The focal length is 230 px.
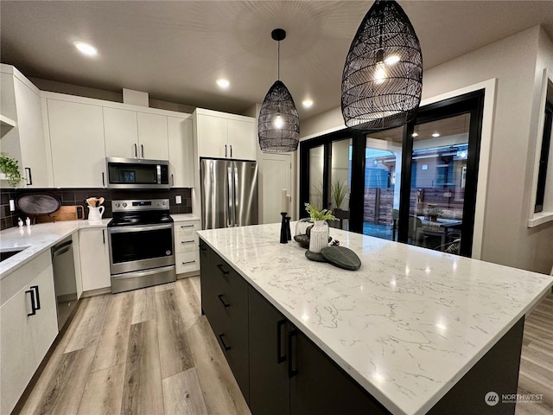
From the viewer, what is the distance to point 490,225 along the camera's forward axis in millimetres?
2230

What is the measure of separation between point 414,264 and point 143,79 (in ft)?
11.4

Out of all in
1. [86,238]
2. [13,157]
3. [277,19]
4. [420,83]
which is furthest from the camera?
[86,238]

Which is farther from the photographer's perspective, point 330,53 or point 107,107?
point 107,107

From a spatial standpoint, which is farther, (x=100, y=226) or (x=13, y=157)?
(x=100, y=226)

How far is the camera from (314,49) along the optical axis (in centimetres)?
230

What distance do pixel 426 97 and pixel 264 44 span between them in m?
1.93

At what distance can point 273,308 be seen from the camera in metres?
0.95

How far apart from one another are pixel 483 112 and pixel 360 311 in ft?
8.36

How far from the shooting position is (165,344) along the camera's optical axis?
1951 mm

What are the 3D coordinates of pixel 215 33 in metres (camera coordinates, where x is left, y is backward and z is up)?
(0.53, -2.03, 1.52)

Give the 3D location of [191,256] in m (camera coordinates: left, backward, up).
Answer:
(1.22, -3.34, -0.70)

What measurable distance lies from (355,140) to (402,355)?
3.42 m

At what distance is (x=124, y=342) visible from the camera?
1968 mm

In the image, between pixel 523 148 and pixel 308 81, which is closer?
pixel 523 148

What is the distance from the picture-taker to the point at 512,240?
82.6 inches

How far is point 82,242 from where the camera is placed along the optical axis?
2641mm

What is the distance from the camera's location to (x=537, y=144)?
6.69ft

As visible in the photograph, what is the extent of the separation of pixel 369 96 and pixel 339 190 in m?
2.97

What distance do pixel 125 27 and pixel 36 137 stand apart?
163 centimetres

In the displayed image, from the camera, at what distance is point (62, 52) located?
2287mm

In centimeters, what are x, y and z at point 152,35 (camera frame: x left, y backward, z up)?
(109, -205, 152)

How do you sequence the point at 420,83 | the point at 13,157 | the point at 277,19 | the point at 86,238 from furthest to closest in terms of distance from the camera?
the point at 86,238 → the point at 13,157 → the point at 277,19 → the point at 420,83
